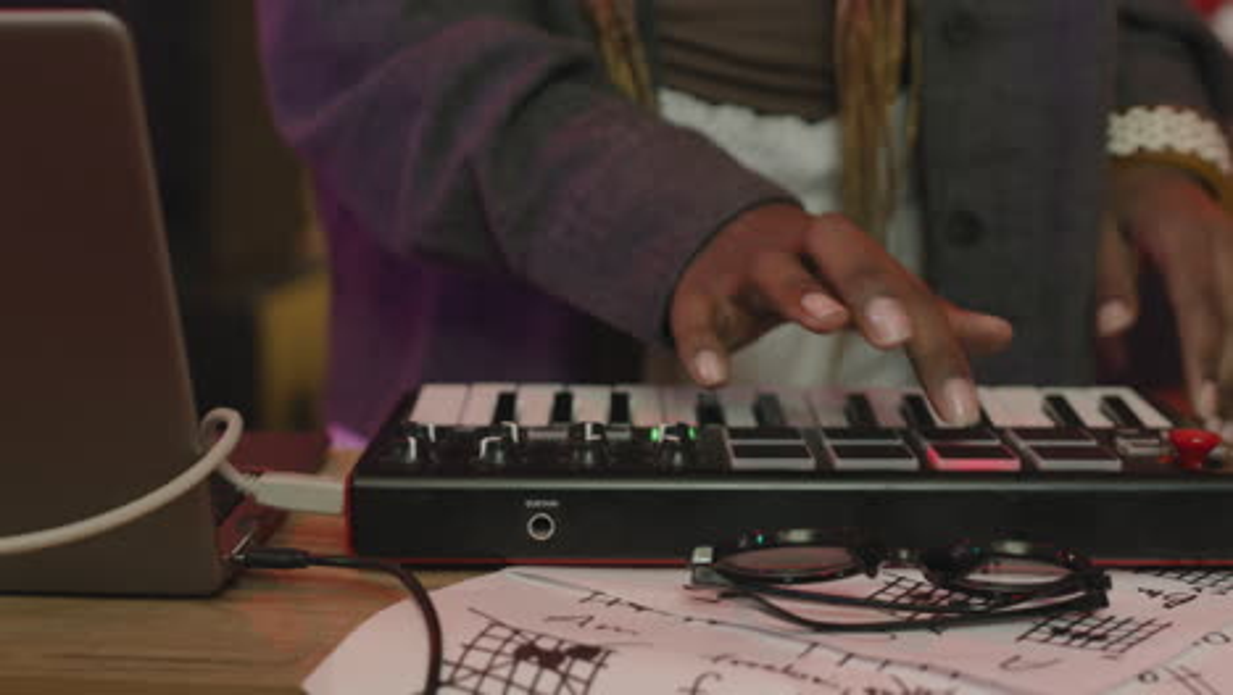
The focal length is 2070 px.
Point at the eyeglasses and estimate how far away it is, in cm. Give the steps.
Location: (912, 609)
Edge pixels: (691, 567), (1107, 588)
Apparent size = √((1107 - 691)² + (588 - 567)²) = 417 px
True size ≈ 14.0 cm
Depth = focal length · true size / apparent size = 2070 · 14.0 / 417 = 69.5 cm
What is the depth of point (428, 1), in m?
0.969
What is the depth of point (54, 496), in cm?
69.0
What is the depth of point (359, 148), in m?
0.980
